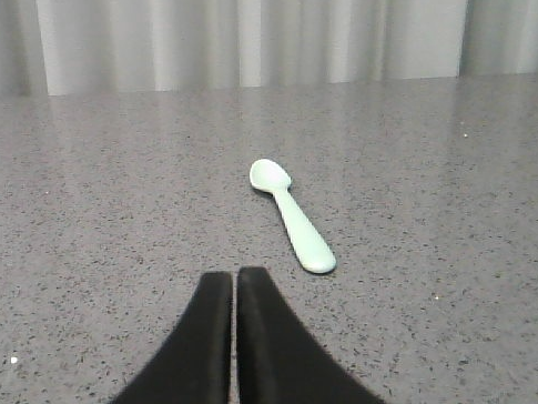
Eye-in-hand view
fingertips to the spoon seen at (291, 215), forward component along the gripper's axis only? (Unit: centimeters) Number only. 24.7
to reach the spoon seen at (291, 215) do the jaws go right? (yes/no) yes
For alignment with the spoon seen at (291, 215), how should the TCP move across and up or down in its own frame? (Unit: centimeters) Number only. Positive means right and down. [4.7, 10.3]
